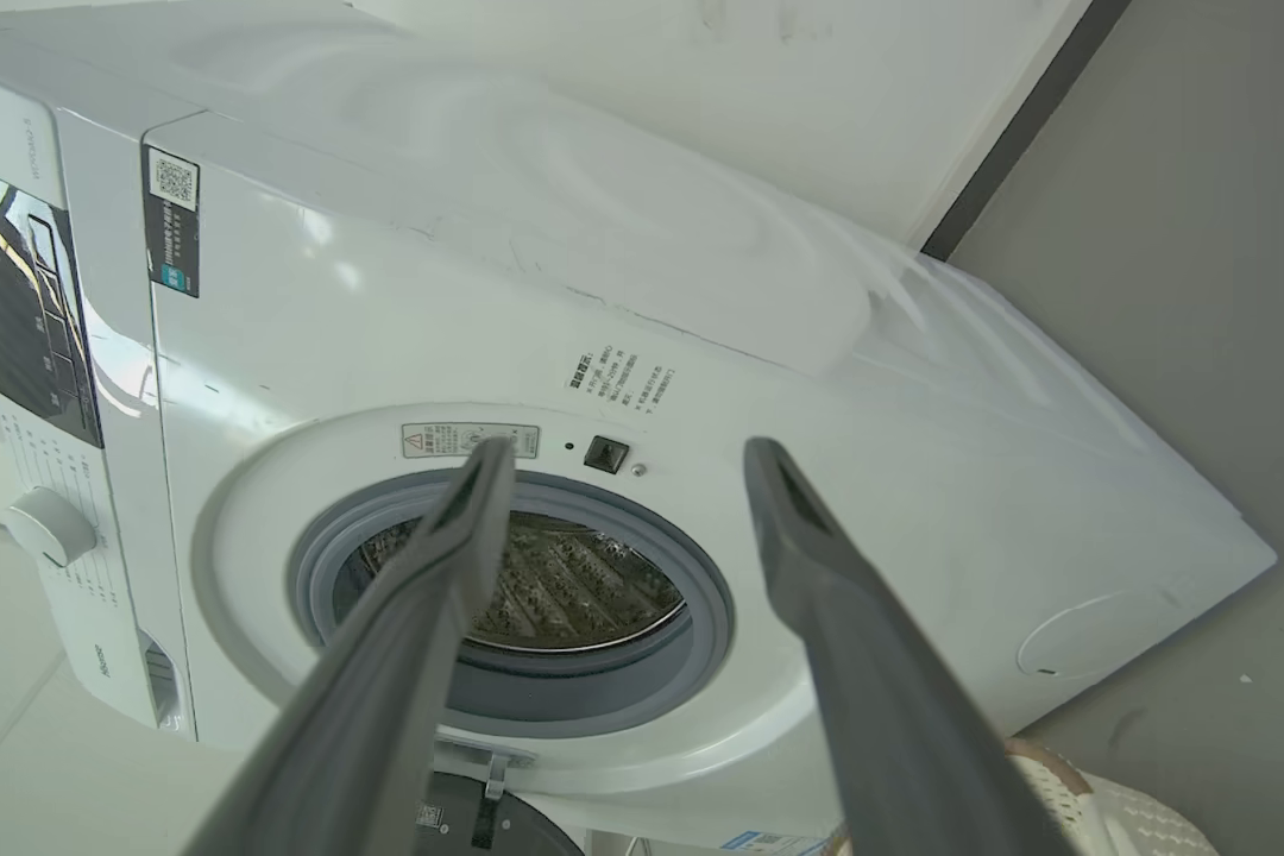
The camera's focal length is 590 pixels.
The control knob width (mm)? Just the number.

55

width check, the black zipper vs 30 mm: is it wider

Not found.

